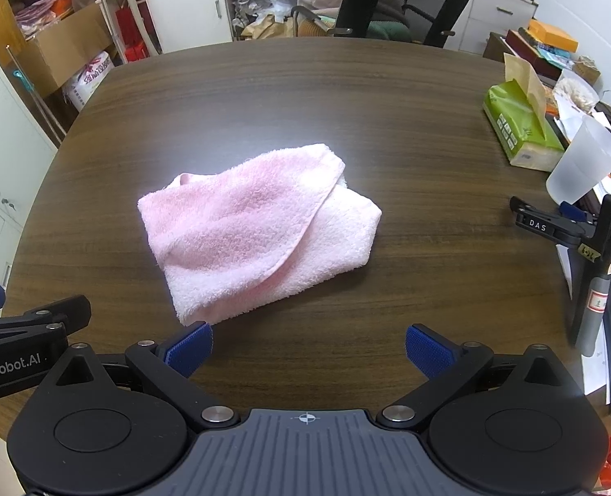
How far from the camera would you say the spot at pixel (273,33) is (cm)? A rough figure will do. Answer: 122 cm.
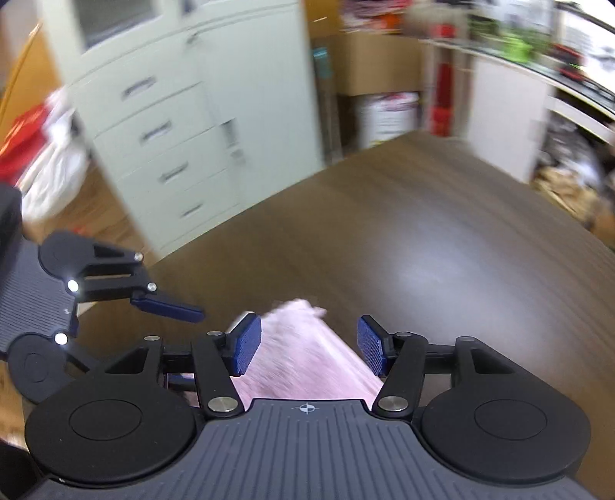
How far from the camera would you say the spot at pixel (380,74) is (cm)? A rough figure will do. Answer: 115 cm.
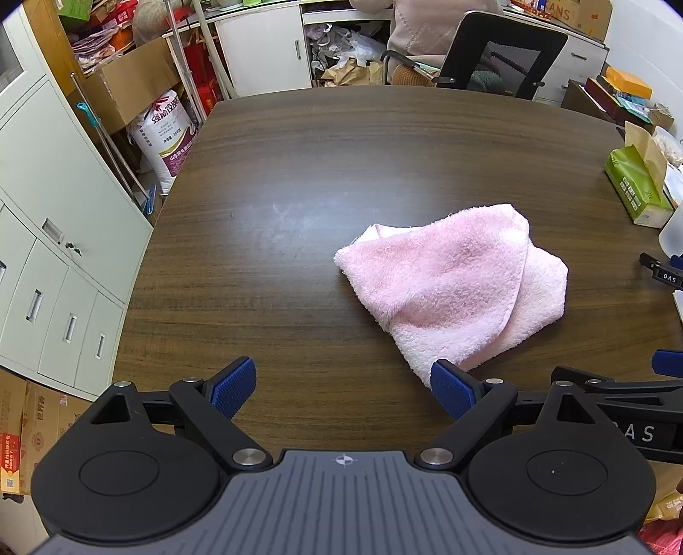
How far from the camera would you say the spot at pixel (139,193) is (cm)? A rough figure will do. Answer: 124 cm.
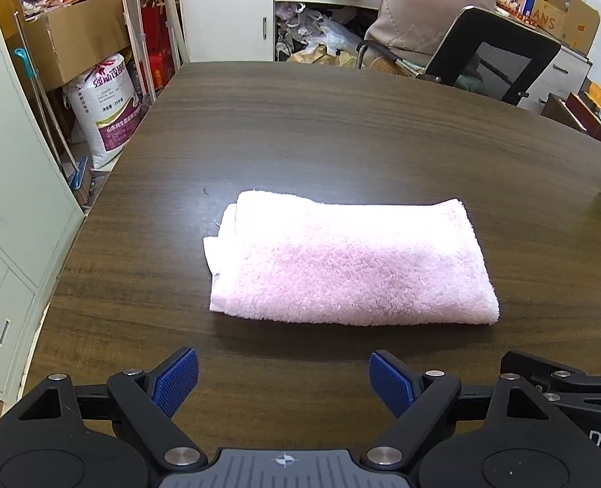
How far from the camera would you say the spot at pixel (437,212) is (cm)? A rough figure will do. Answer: 31 cm.
